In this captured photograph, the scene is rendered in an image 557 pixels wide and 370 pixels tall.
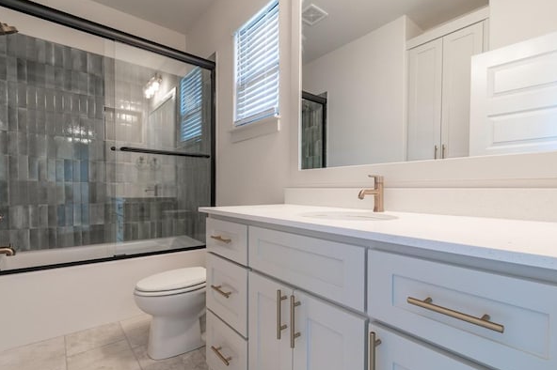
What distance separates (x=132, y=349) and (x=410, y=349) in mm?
1672

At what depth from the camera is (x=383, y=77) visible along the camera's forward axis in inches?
48.9

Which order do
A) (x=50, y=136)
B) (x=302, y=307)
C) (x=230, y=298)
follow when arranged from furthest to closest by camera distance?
(x=50, y=136) > (x=230, y=298) > (x=302, y=307)

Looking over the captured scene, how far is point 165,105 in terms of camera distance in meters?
2.61

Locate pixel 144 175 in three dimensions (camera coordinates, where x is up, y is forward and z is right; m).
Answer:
(0.09, 2.48, -1.20)

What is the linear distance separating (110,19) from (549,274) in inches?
134

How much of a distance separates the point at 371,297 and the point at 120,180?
2405 millimetres

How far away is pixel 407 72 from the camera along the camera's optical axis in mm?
1151

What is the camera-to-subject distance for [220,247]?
1.21 meters

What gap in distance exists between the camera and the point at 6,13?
2153mm

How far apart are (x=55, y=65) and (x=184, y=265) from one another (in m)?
2.11

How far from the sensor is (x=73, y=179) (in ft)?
8.23

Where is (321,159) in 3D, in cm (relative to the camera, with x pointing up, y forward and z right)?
(14, 151, 24)

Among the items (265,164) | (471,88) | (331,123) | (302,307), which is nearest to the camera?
(302,307)

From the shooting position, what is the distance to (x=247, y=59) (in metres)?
2.04

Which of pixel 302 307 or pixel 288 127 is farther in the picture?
pixel 288 127

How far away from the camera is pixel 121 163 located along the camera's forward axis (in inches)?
93.4

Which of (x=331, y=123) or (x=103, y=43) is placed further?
(x=103, y=43)

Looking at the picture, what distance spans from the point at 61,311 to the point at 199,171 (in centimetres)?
139

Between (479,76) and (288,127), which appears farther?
(288,127)

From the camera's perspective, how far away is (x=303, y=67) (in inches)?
62.6

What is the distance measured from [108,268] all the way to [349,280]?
194 cm

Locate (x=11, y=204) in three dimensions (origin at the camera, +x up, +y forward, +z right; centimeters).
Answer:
(-16, 226, -217)
